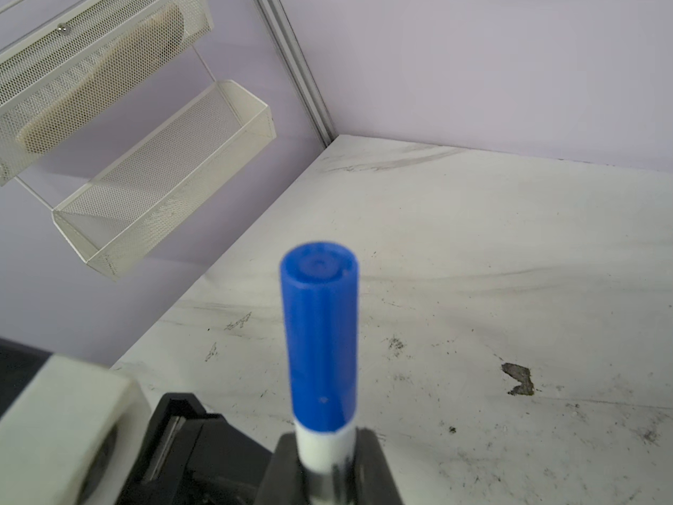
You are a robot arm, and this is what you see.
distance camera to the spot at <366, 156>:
67.3 centimetres.
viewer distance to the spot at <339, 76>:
66.5 centimetres.
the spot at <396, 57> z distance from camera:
54.3 centimetres.
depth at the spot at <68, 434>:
6.8 centimetres.
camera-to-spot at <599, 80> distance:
38.1 centimetres.
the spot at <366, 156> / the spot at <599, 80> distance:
36.5 centimetres.
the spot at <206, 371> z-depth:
50.1 centimetres.
